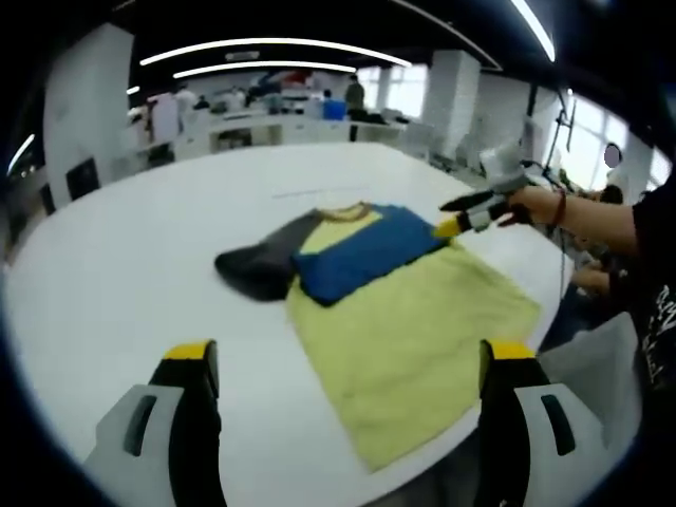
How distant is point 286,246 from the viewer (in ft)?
1.062

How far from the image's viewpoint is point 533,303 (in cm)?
29.5

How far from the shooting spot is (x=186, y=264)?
0.300 metres

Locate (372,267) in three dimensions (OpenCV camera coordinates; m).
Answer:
(0.039, 0.030, 0.337)

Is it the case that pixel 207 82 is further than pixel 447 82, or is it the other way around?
pixel 207 82

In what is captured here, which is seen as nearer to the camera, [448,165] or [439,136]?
[448,165]

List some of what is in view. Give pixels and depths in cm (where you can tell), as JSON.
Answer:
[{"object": "yellow garment", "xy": [412, 338], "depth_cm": 24.6}, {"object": "broad white table", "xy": [137, 243]}]

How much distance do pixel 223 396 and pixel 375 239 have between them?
337 mm

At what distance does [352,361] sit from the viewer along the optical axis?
21.8 cm

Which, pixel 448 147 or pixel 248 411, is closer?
pixel 248 411

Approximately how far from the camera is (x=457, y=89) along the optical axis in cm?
304.1

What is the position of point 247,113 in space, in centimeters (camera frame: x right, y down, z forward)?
(-233.6, -317.3, 423.9)

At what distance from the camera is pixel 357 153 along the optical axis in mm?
951

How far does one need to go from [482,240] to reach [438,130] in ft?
13.986

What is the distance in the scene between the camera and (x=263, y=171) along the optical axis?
0.665 metres

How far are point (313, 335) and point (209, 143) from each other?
7.410 feet

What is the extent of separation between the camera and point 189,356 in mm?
74

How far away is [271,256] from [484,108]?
534.3 cm
